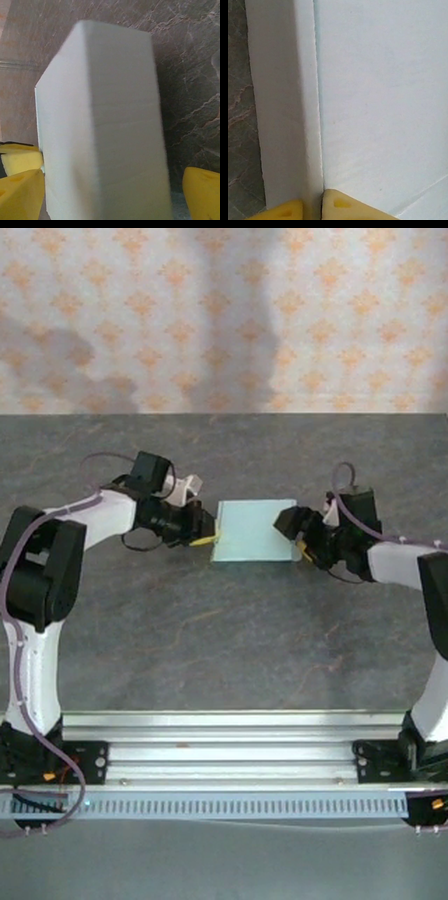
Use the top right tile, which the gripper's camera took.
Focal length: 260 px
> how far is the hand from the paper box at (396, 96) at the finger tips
Around 2.2 inches
